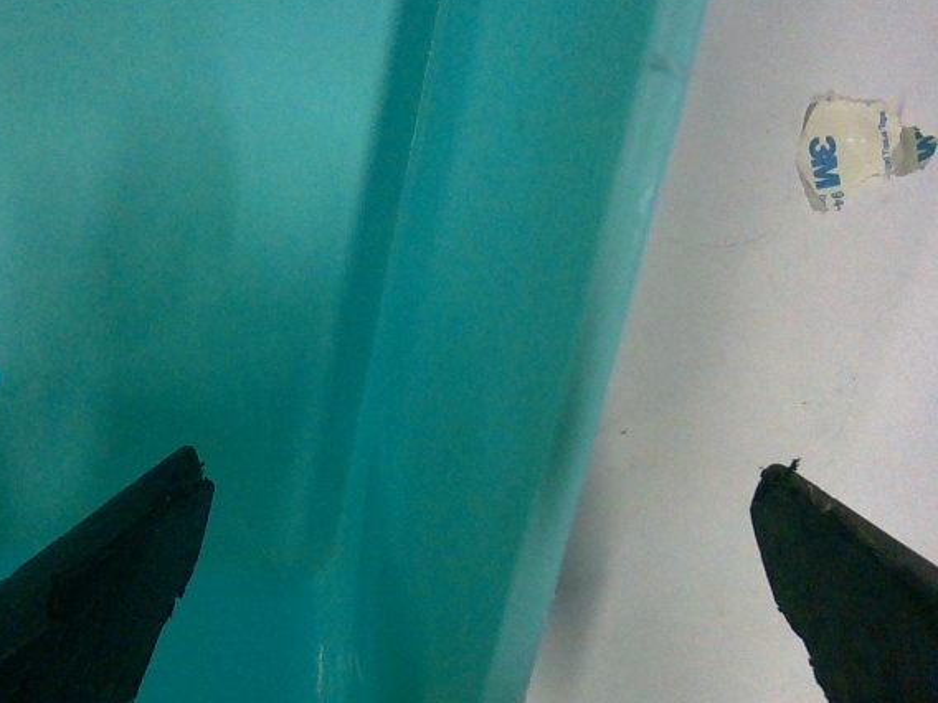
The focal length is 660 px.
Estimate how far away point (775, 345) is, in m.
0.164
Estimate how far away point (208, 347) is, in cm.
14.9
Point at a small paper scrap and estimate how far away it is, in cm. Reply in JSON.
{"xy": [856, 141], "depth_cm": 15.7}
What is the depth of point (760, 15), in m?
0.149
